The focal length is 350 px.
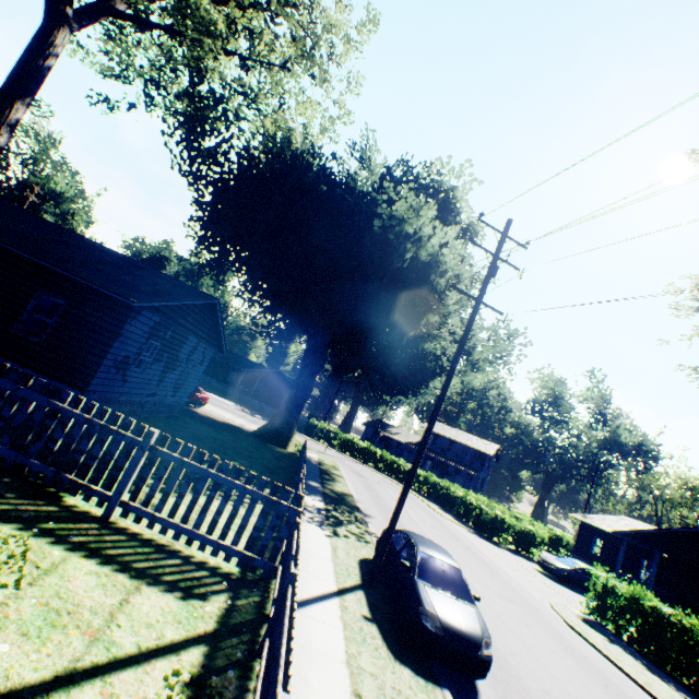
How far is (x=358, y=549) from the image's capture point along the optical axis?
1170cm

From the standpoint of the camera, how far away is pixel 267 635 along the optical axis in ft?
17.8

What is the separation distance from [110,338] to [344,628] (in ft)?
36.9

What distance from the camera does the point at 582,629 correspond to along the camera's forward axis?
46.5 ft

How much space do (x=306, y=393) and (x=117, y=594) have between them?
73.3 ft

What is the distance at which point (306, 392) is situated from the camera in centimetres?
2769

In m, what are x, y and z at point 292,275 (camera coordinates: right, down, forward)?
(-3.25, -4.18, 19.83)

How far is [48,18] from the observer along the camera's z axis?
33.3 feet

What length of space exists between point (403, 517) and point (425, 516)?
15.3ft

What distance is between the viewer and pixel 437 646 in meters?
6.98

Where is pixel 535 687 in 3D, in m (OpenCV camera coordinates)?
(4.36, 7.92, 8.19)

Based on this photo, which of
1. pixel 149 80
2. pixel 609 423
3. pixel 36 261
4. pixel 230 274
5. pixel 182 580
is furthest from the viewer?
pixel 609 423

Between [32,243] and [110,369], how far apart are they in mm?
5103

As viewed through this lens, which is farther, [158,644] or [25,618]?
[158,644]

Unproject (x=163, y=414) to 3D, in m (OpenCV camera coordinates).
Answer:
(-10.15, 3.54, 19.05)

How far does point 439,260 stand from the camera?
20.9 m

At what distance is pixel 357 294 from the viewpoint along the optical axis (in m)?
22.2

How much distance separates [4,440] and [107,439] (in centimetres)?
200

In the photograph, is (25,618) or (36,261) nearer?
(25,618)

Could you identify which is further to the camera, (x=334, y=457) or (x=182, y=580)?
(x=334, y=457)

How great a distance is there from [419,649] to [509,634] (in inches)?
220

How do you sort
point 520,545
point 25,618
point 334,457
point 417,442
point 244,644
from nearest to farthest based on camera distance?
point 25,618 < point 244,644 < point 520,545 < point 334,457 < point 417,442

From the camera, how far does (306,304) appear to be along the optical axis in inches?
829
